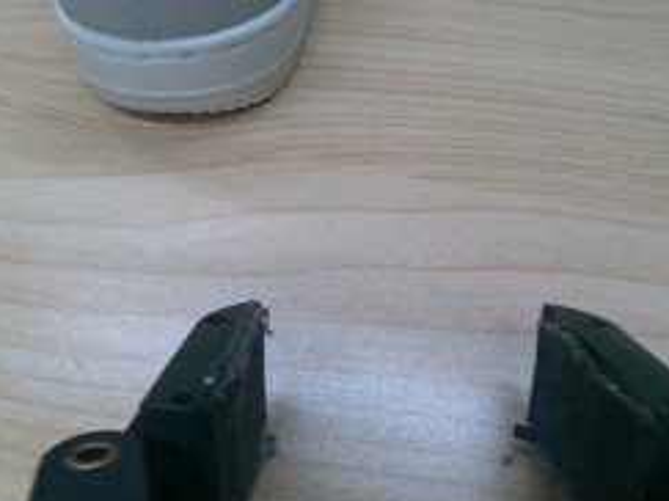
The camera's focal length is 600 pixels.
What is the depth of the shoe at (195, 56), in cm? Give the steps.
Physical span ~ 5.0 cm
Edge pixels: (75, 56), (295, 56)
Apparent span = 295 - 75 = 220 px
Distance from the camera = focal length * physical span / apparent span = 600 * 5.0 / 220 = 13.6 cm
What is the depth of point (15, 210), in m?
0.136
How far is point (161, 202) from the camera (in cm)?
13.6
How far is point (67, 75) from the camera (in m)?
0.158
